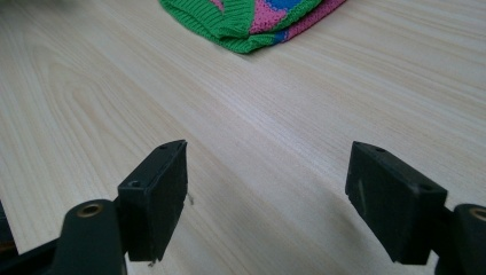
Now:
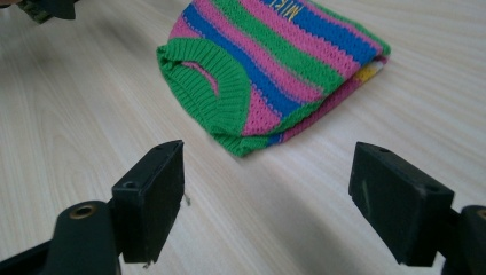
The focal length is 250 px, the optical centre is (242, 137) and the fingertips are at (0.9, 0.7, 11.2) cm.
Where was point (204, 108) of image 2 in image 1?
[209, 22]
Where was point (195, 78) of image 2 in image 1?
[197, 1]
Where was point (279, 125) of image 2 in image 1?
[285, 17]
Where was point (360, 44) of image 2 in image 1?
out of view
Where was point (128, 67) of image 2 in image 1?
[126, 5]
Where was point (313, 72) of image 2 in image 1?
out of view
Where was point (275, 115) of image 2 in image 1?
[280, 11]
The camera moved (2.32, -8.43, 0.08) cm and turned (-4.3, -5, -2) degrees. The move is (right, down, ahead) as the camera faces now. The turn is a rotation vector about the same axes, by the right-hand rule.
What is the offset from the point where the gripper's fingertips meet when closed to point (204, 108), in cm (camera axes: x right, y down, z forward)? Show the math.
In image 1: (209, 22)
Lens distortion: small
With the camera's turn undone = (209, 22) rotated by (4.3, 5, 2) degrees = (235, -1)
Parallax in y = -1 - 108 = -109 px
Pixels from centre = -1 - 137 = -138 px
Depth = (focal length * move down - pixels from centre * move ahead) / parallax = (250 * (-8.43) - (-138) * 0.08) / (-109) = (-2107.5 - (-11.04)) / (-109) = -2096.46 / (-109) = 19.2 cm
Right of the camera = (x - centre x) * depth / focal length = (204 - 242) * 19.2 / 250 = -2.9 cm
Down from the camera = (y - centre y) * depth / focal length = (108 - 137) * 19.2 / 250 = -2.2 cm
From the fingertips = (right, down, depth) - fingertips = (-2.9, -2.2, 19.2) - (0.9, 0.7, 11.2) = (-3.8, -2.9, 8.0) cm
Between the fingers? no
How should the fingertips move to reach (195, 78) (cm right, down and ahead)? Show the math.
In image 1: (197, 1)
Lens distortion: small
With the camera's turn undone = (197, 1) rotated by (4.3, 5, 2) degrees = (223, -24)
Parallax in y = -24 - 78 = -102 px
Pixels from centre = -24 - 137 = -161 px
Depth = (focal length * move down - pixels from centre * move ahead) / parallax = (250 * (-8.43) - (-161) * 0.08) / (-102) = (-2107.5 - (-12.88)) / (-102) = -2094.62 / (-102) = 20.5 cm
Right of the camera = (x - centre x) * depth / focal length = (195 - 242) * 20.5 / 250 = -3.9 cm
Down from the camera = (y - centre y) * depth / focal length = (78 - 137) * 20.5 / 250 = -4.8 cm
From the fingertips = (right, down, depth) - fingertips = (-3.9, -4.8, 20.5) - (0.9, 0.7, 11.2) = (-4.8, -5.5, 9.3) cm
Between the fingers? no
